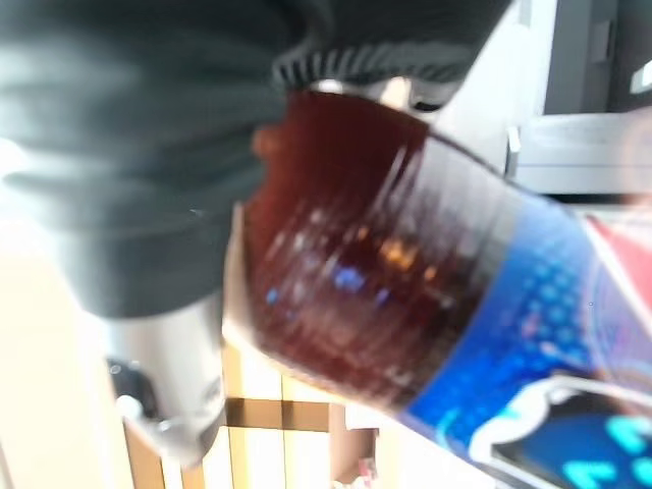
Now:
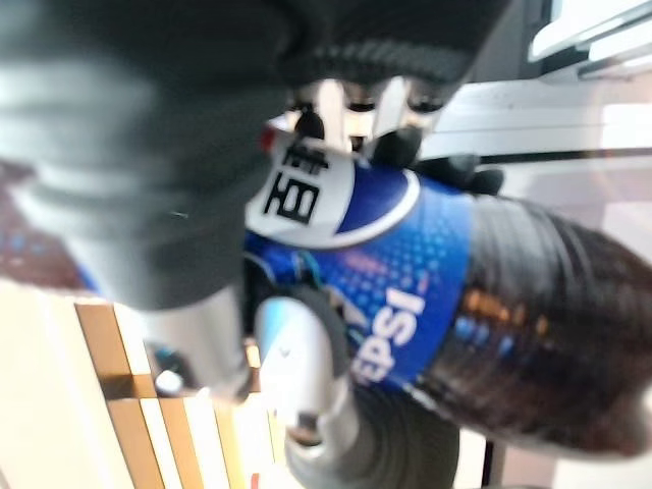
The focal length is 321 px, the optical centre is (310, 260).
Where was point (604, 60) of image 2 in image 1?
out of view
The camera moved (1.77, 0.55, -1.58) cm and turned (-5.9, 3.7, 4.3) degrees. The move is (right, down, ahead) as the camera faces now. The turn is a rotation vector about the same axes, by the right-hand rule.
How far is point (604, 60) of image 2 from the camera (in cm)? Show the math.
In image 1: out of view, so can't triangulate
Estimated depth: about 26.5 cm
